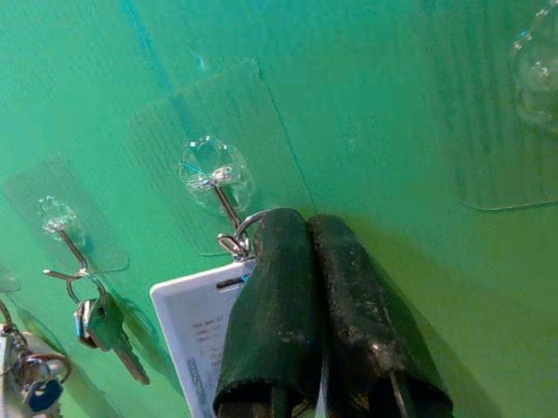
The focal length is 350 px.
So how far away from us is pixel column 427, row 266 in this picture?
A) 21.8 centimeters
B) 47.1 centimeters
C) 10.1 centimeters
C) 10.1 centimeters
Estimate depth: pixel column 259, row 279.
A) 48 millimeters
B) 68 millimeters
B) 68 millimeters
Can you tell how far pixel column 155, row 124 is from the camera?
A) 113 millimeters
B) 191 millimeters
A) 113 millimeters
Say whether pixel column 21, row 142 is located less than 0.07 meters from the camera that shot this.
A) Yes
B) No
B) No
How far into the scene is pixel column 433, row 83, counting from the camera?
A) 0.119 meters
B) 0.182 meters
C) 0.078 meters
C) 0.078 meters
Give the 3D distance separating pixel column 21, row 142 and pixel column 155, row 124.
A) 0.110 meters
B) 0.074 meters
B) 0.074 meters
